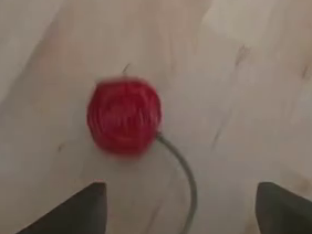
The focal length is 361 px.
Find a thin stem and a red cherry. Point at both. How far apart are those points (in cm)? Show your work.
Thin stem: at (194, 191), depth ≈ 12.1 cm
Red cherry: at (124, 115), depth ≈ 11.1 cm
Offset across the image ≈ 3.4 cm
Depth offset = 12.1 − 11.1 = 1.0 cm
Straight-line distance = √(offset across the image² + depth offset²) = √(3.4² + 1.0²) = 3.5 cm
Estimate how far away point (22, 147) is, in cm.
11.8
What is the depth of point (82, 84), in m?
0.12
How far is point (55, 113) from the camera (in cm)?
12.1
